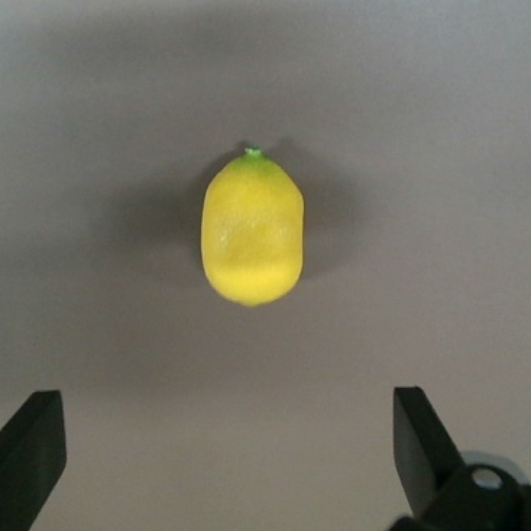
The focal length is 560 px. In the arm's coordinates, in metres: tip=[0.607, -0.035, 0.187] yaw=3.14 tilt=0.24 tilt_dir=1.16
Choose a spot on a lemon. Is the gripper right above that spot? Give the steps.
Lemon: pixel (255, 207)
Spot straight below the gripper: (268, 216)
Offset right in the picture ≈ -0.007 m
Offset up in the picture ≈ 0.004 m
Picture right, in the arm's axes = (cos(yaw), sin(yaw)) = (cos(3.14), sin(3.14)) = (-1.000, 0.002)
Picture up, in the arm's axes = (-sin(yaw), cos(yaw)) = (-0.002, -1.000)
Move = offset right × picture right + offset up × picture up = -0.007 × (-1.000, 0.002) + 0.004 × (-0.002, -1.000) = (0.007, -0.004) m
Goal = tip + move = (0.607, -0.035) + (0.007, -0.004) = (0.614, -0.039) m
Distance to move = √(0.007² + (-0.004)²) = 0.008 m
Lined up (within 0.02 m)? 0.008 < 0.02, so yes
